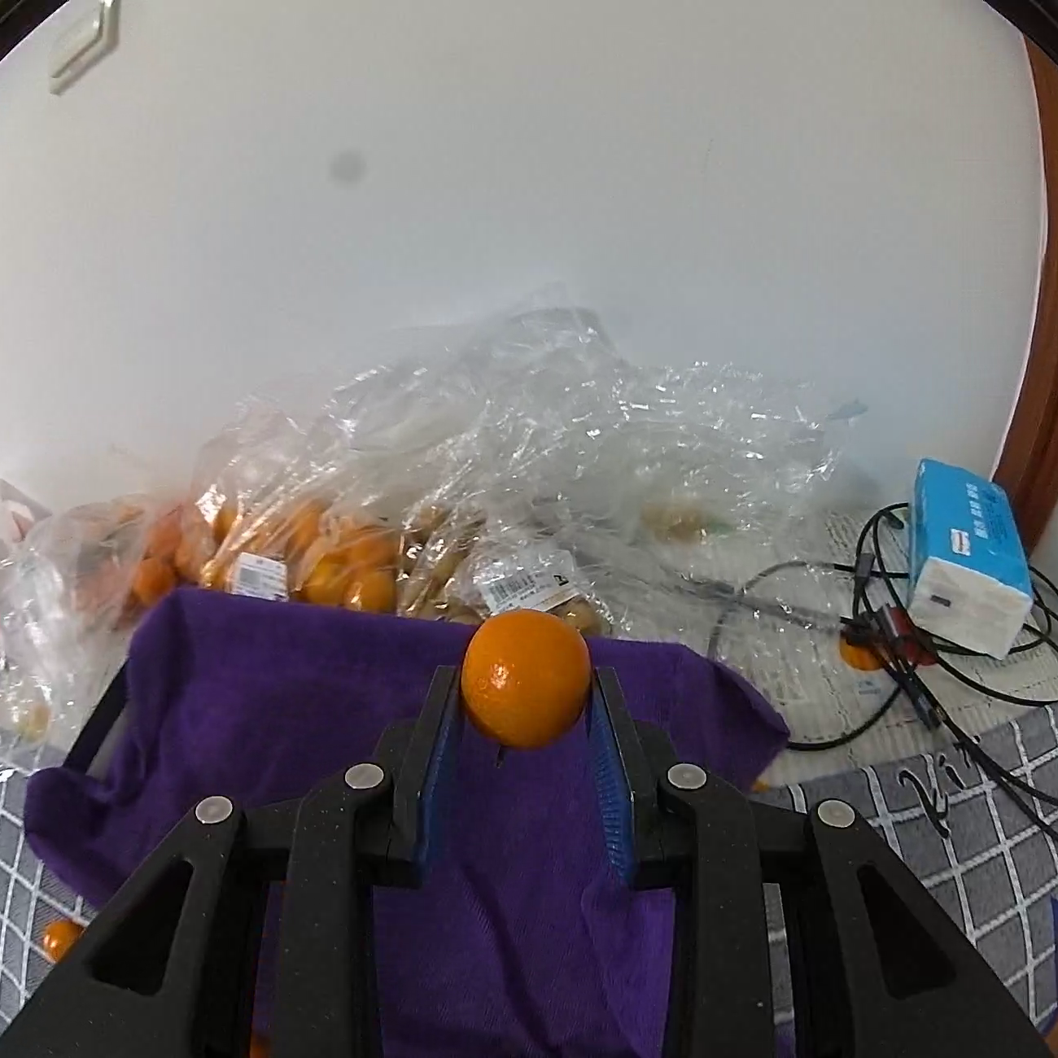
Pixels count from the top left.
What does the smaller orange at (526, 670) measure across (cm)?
2.8 cm.
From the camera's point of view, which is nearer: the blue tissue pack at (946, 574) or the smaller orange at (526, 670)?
The smaller orange.
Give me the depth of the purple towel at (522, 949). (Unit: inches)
6.0 in.
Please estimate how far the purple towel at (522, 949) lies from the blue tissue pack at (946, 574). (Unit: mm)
296 mm.
